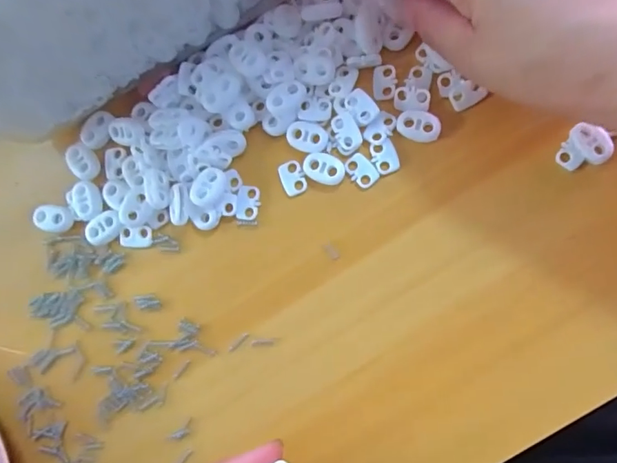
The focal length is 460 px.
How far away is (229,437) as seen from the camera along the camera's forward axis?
0.242 metres

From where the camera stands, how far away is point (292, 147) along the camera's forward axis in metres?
0.247

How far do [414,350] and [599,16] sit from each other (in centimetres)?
16.3

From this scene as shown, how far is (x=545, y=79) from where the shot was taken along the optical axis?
16.2 centimetres

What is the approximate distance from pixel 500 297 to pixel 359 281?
0.233 ft

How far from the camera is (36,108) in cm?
25.4

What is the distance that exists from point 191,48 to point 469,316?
202 millimetres

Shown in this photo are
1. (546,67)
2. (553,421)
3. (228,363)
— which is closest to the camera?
(546,67)

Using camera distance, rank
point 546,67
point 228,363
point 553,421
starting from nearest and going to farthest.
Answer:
point 546,67, point 553,421, point 228,363

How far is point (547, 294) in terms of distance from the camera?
0.702ft

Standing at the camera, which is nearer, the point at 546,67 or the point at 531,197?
the point at 546,67

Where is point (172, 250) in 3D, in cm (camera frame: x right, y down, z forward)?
(-7.2, 1.0, 25.9)

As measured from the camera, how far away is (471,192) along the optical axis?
22.6 centimetres

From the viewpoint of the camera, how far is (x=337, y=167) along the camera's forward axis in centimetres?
24.0

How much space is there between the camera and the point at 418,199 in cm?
23.2

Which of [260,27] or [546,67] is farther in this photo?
[260,27]

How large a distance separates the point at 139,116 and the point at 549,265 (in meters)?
0.231

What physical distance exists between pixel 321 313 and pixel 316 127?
96mm

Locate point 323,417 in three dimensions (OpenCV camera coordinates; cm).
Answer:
(0.8, 9.3, 23.1)

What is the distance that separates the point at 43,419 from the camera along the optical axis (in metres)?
0.270

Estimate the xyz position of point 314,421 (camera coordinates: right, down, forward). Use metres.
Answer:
(0.004, 0.095, 0.232)

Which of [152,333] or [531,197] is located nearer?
[531,197]

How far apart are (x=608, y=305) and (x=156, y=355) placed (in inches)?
9.07
